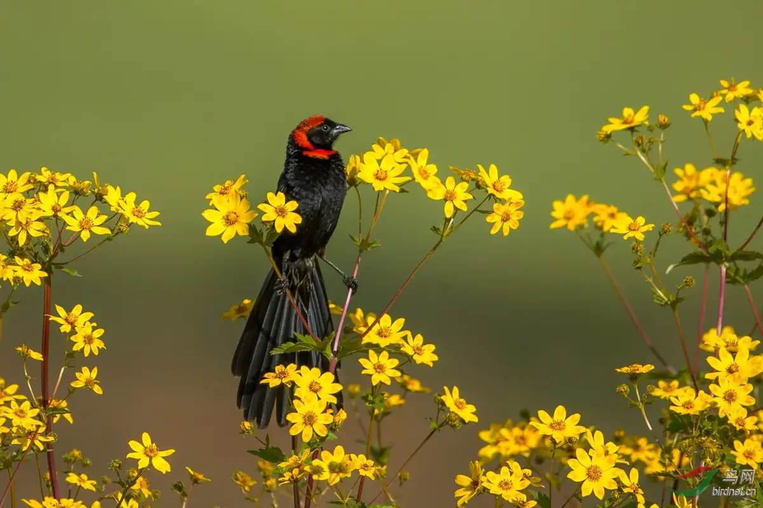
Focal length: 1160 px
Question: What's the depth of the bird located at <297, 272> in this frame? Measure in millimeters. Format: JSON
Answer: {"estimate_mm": 863}

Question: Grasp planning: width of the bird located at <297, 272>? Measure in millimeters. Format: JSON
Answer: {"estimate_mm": 64}

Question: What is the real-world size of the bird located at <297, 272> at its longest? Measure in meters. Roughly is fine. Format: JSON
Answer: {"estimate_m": 0.23}

